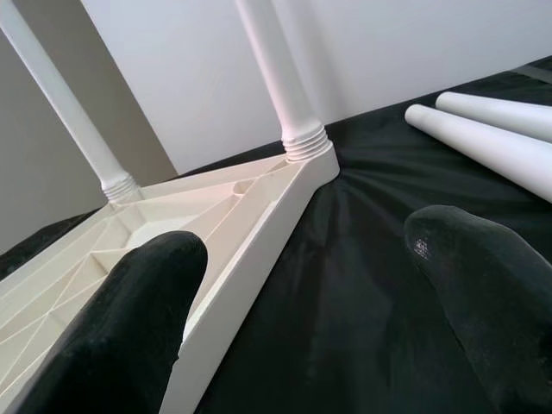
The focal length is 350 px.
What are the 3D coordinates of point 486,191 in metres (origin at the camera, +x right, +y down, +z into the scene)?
(0.148, -0.008, 0.243)

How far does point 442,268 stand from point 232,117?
1.485 ft

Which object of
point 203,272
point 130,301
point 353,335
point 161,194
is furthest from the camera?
point 161,194

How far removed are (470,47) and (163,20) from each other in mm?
383

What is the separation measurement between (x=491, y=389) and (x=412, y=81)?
1.380 feet

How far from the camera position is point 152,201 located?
46.3 centimetres

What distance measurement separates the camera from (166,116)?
1.714 ft

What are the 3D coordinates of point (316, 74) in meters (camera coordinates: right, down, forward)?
(0.053, -0.167, 0.453)

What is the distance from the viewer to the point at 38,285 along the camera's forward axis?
34.6cm

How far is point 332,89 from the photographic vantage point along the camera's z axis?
457 millimetres

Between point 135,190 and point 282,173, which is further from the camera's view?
point 135,190

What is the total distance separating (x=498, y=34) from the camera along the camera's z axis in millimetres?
379

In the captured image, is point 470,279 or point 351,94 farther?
point 351,94

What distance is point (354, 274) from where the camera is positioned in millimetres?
225

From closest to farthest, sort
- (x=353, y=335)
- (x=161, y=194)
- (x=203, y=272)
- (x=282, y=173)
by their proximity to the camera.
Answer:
1. (x=203, y=272)
2. (x=353, y=335)
3. (x=282, y=173)
4. (x=161, y=194)

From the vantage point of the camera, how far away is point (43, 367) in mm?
65

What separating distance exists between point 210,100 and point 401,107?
259 millimetres

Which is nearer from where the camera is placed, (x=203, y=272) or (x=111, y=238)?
(x=203, y=272)

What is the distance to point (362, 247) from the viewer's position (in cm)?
24.6

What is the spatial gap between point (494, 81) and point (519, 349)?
16.41 inches

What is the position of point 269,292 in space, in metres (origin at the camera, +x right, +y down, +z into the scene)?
(-0.004, 0.062, 0.242)

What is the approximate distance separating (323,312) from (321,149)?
7.45 inches

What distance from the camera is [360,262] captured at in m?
0.23
